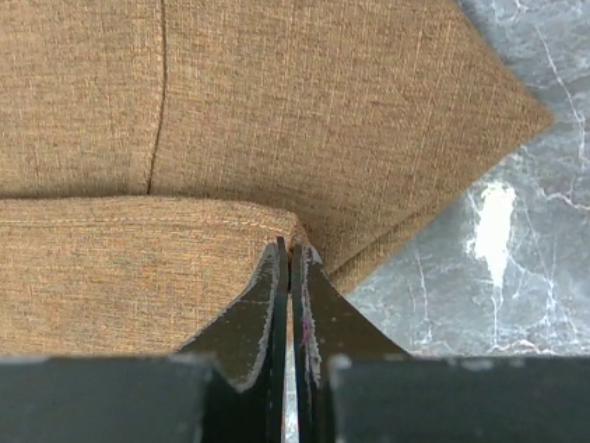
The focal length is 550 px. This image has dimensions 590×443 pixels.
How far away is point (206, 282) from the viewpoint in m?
0.189

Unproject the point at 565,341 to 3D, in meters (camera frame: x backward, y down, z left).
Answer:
(-0.179, 0.039, -0.088)

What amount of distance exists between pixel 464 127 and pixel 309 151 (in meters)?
0.049

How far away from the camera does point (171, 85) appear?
0.186 metres

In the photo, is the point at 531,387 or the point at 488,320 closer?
the point at 531,387

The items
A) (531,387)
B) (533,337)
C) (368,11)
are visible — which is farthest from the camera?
(533,337)

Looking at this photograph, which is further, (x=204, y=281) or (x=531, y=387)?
(x=204, y=281)

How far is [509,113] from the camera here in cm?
15.9

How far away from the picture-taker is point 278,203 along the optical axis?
0.185 meters

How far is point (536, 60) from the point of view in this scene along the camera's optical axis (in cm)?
16.1

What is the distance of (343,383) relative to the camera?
1.38 inches

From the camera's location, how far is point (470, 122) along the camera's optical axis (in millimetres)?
162

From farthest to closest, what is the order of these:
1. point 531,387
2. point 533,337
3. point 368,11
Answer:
1. point 533,337
2. point 368,11
3. point 531,387

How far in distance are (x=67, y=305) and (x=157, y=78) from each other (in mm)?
92

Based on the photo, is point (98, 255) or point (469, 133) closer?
point (469, 133)

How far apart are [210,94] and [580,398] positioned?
0.165 metres

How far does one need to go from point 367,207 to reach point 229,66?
0.211 feet

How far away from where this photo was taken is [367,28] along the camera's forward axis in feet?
0.531

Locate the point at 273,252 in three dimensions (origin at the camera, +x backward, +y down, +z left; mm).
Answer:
(-139, 8, 5)

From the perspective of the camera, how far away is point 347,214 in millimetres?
178

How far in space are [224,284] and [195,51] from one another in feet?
0.259

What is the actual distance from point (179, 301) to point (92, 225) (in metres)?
0.041

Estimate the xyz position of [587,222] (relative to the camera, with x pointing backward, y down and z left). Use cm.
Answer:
(-16.9, 0.0, -9.1)
